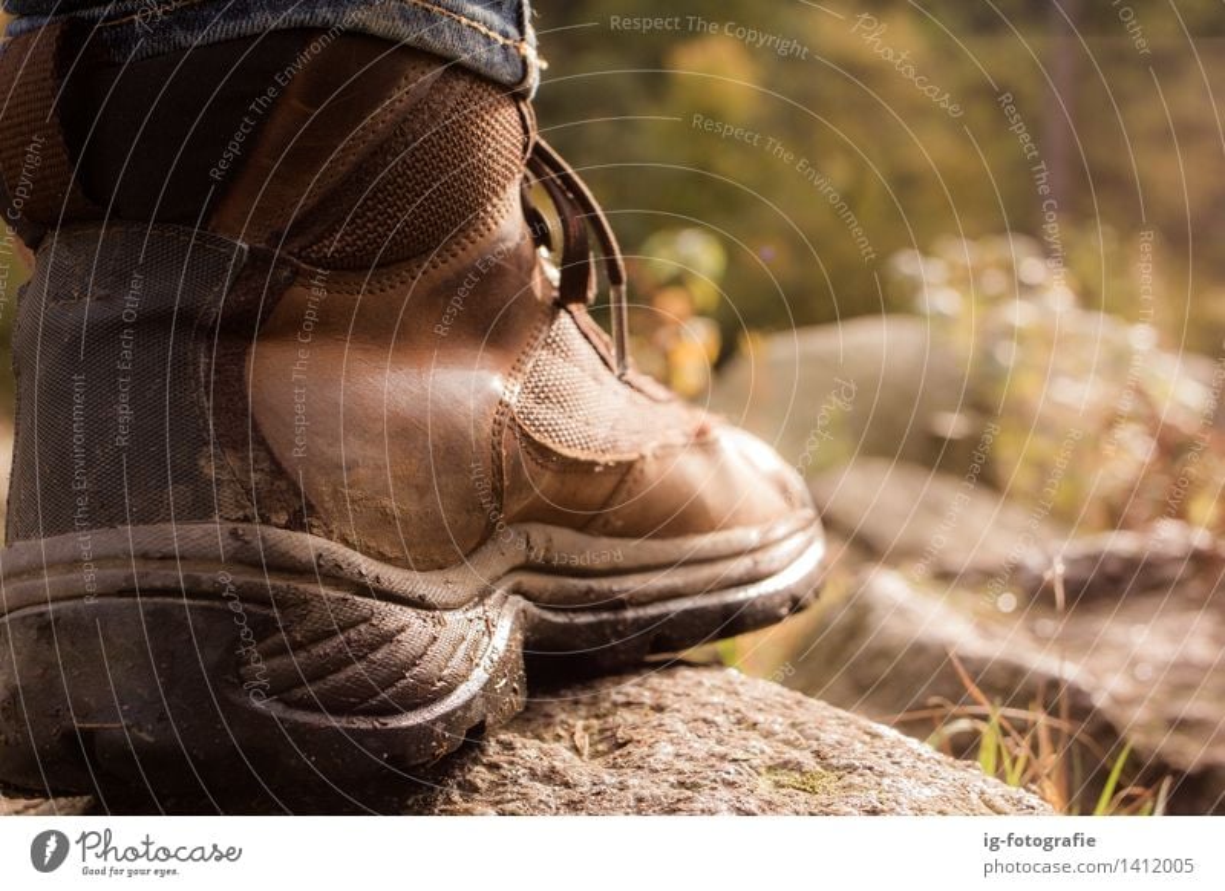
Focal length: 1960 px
**Question:** At what distance from the camera does the large boulder at <846, 389> appear?
**Answer:** 8.1 feet

